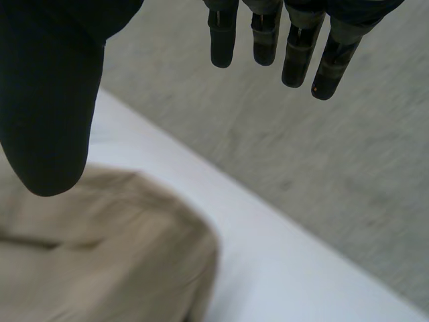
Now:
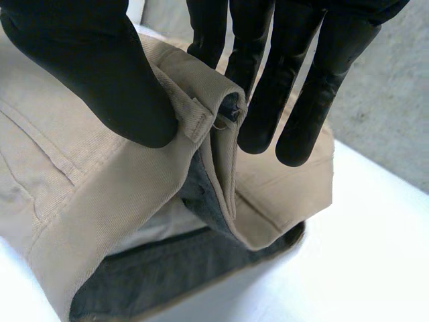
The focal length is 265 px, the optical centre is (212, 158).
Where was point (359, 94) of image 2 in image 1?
[284, 163]
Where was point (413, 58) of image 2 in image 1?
[326, 136]
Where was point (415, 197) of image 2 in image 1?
[332, 265]
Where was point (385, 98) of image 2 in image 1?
[305, 169]
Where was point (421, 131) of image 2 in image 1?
[336, 201]
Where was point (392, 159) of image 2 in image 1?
[315, 225]
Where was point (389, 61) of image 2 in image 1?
[307, 136]
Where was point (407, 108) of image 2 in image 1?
[324, 179]
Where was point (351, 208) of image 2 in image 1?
[262, 296]
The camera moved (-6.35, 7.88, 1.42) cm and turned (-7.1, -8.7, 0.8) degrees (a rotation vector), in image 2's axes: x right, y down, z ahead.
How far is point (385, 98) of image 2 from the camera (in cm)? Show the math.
In image 1: (305, 169)
Lens distortion: small
With the camera's turn undone = (305, 169) rotated by (7.1, 8.7, -0.8) degrees = (353, 134)
Disparity in y = 134 - 98 = 36 px
Pixels from centre = 134 - 158 = -24 px
Depth = (focal length * move down - pixels from centre * move ahead) / disparity = (265 * 7.88 - (-24) * 1.42) / 36 = (2088.2 - (-34.08)) / 36 = 2122.28 / 36 = 59.0 cm
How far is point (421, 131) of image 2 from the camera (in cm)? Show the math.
In image 1: (336, 201)
Lens distortion: small
With the camera's turn undone = (336, 201) rotated by (7.1, 8.7, -0.8) degrees = (388, 168)
Disparity in y = 168 - 131 = 37 px
Pixels from centre = 168 - 158 = 10 px
Depth = (focal length * move down - pixels from centre * move ahead) / disparity = (265 * 7.88 - 10 * 1.42) / 37 = (2088.2 - 14.2) / 37 = 2074 / 37 = 56.1 cm
